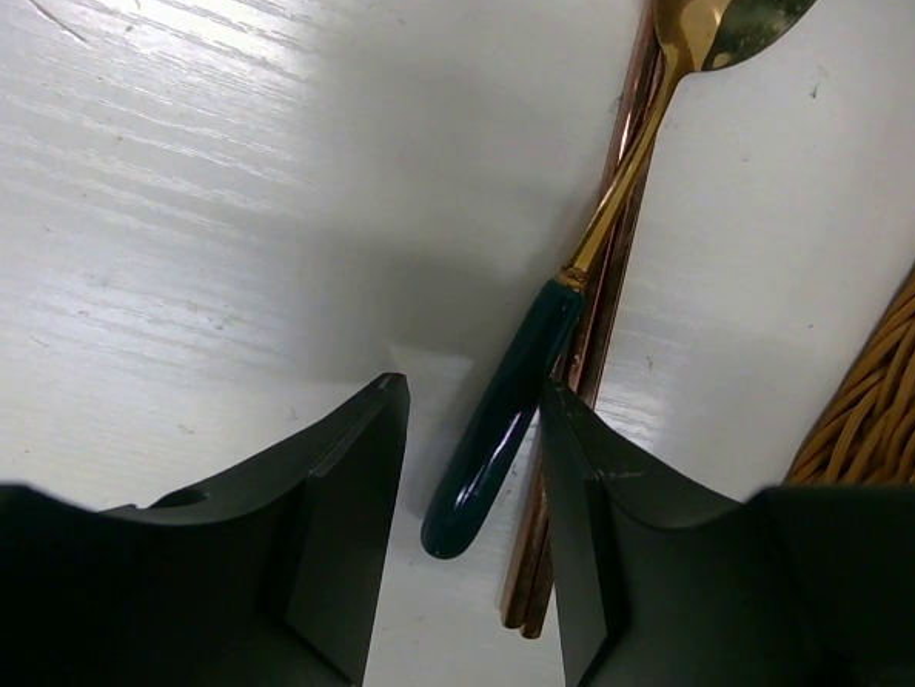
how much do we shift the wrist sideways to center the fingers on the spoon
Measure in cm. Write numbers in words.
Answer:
Right by five centimetres.
